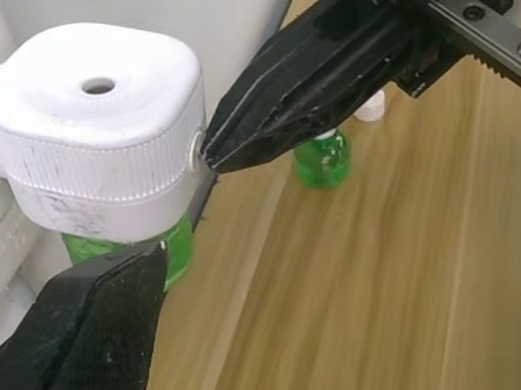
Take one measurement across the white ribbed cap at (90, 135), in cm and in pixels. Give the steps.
True size ≈ 6.0 cm
Edge pixels: (82, 235), (101, 25)
Size in pixels = √((101 - 82)² + (235 - 25)²) = 211 px
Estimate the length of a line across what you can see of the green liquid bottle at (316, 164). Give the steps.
True size ≈ 4.1 cm
Edge pixels: (296, 171), (350, 153)
Size in pixels = √((350 - 296)² + (171 - 153)²) = 57 px
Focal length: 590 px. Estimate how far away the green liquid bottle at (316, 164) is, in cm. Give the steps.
Depth = focal length × true size / size in pixels = 590 × 4.1 / 57 = 42.4 cm
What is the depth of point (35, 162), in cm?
15.0
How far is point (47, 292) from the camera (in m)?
0.076
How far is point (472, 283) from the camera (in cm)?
39.0
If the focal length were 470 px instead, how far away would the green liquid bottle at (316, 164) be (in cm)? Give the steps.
Depth = focal length × true size / size in pixels = 470 × 4.1 / 57 = 33.8 cm
